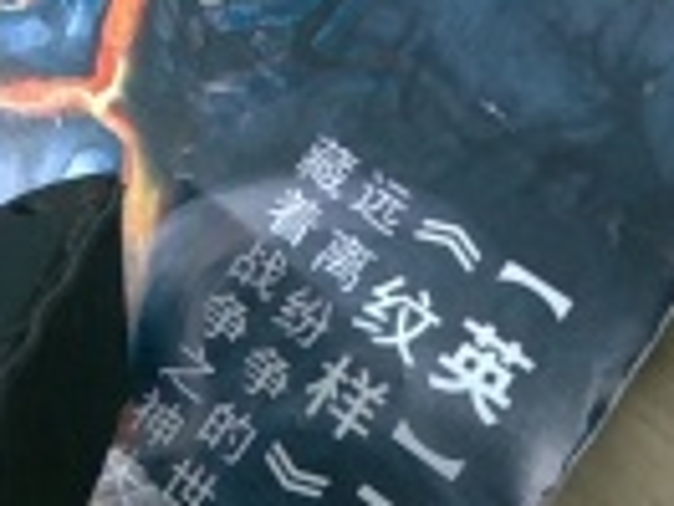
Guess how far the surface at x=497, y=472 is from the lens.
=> The surface at x=497, y=472 appears at a camera distance of 10.3 centimeters.
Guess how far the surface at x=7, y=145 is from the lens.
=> The surface at x=7, y=145 appears at a camera distance of 11.8 centimeters.
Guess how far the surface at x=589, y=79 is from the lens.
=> The surface at x=589, y=79 appears at a camera distance of 9.8 centimeters.
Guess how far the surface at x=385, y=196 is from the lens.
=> The surface at x=385, y=196 appears at a camera distance of 10.8 centimeters.
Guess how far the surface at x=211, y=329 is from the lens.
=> The surface at x=211, y=329 appears at a camera distance of 10.8 centimeters.
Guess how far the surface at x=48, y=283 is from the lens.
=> The surface at x=48, y=283 appears at a camera distance of 7.6 centimeters.
